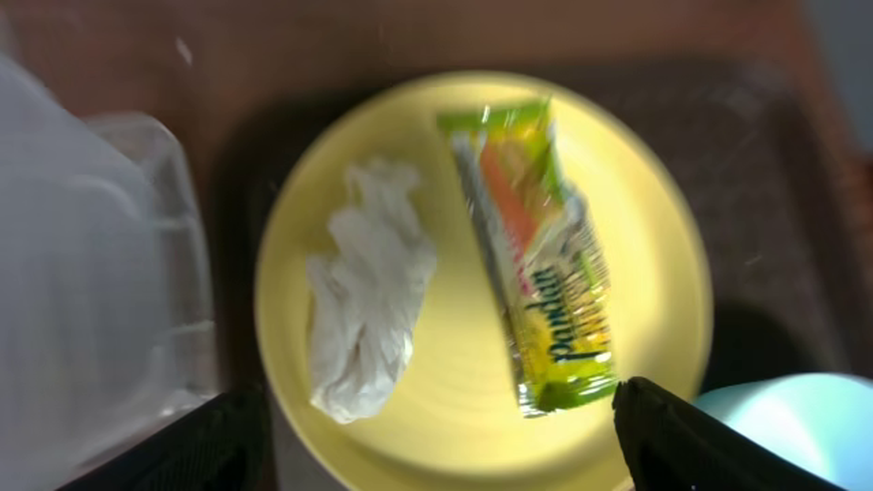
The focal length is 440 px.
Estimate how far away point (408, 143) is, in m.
0.20
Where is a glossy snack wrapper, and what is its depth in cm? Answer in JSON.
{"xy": [540, 251], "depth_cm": 19.1}
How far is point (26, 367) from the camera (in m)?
0.17
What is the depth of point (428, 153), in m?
0.20
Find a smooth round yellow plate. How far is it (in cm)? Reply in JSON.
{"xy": [450, 438], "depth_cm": 18.4}
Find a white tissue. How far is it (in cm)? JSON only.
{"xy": [368, 284], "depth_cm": 17.4}
